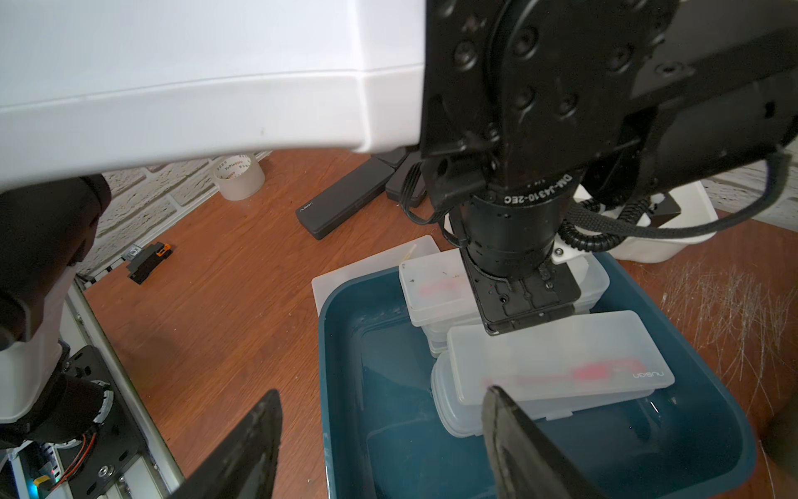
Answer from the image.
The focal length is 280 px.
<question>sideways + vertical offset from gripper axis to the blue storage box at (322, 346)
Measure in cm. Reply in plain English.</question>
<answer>It's 7.1 centimeters to the left and 14.0 centimeters down.</answer>
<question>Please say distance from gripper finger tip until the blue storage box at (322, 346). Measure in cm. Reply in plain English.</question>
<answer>I'd put it at 22.7 centimeters.</answer>
